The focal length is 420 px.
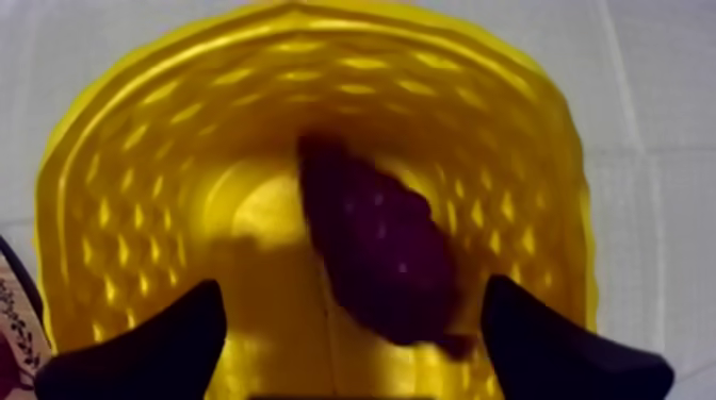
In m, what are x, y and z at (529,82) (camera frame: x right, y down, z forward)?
(0.052, -0.039, 0.125)

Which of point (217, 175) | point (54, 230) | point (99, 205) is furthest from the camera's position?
point (217, 175)

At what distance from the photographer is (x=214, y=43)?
0.119 metres

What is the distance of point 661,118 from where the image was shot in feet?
0.768

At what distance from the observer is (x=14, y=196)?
0.672 feet

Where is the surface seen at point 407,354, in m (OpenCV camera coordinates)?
(0.021, 0.082, 0.211)

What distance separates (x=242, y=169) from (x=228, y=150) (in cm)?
1.6

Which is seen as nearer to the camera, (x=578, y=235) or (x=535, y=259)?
(x=578, y=235)

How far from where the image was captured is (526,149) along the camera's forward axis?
5.66 inches

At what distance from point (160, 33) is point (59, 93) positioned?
8.3 cm

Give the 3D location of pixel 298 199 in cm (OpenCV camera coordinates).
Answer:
(-3.6, -0.1, 20.9)

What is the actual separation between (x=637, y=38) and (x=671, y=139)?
7.7 cm

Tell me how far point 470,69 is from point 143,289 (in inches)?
6.20

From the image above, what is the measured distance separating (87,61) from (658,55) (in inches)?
15.75

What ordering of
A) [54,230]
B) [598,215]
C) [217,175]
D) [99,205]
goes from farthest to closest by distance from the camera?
[598,215], [217,175], [99,205], [54,230]

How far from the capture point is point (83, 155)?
11.6 cm

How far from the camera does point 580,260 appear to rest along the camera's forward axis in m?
0.120

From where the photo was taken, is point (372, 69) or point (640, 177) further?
point (640, 177)

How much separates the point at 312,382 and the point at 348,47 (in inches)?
6.58

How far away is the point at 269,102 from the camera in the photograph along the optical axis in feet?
0.559

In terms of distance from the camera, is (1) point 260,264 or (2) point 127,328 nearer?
(2) point 127,328

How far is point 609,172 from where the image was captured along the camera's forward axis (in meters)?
0.228

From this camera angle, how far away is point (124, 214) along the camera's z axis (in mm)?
146
